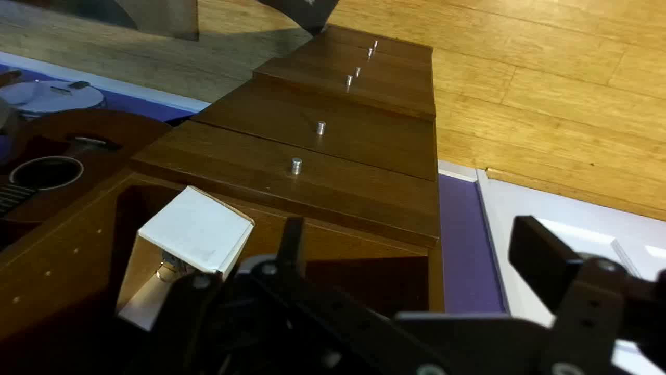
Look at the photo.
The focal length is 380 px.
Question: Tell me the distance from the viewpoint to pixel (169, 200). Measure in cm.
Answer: 43.1

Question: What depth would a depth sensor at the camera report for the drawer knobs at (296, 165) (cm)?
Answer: 47.2

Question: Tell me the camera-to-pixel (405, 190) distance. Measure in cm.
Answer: 47.9

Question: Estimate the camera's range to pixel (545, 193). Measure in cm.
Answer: 142.3

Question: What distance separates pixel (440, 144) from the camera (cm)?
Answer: 142.9

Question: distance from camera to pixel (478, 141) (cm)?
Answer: 139.1

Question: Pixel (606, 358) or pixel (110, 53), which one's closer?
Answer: pixel (606, 358)

